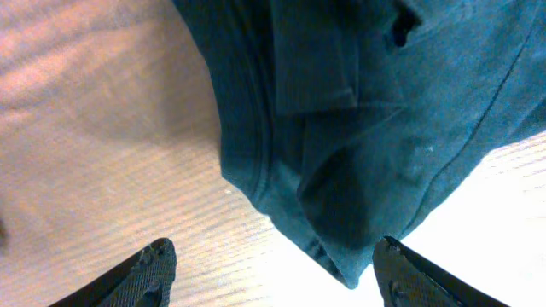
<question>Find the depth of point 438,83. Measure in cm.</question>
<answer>11.7 cm</answer>
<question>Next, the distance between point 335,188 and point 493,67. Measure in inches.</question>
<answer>3.2 in</answer>
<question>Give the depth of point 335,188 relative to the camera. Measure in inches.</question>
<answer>5.1 in</answer>
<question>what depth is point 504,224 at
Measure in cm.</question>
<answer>13.1 cm</answer>
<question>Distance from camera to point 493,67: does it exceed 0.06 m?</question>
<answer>yes</answer>
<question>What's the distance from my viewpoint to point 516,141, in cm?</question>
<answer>12.0 cm</answer>
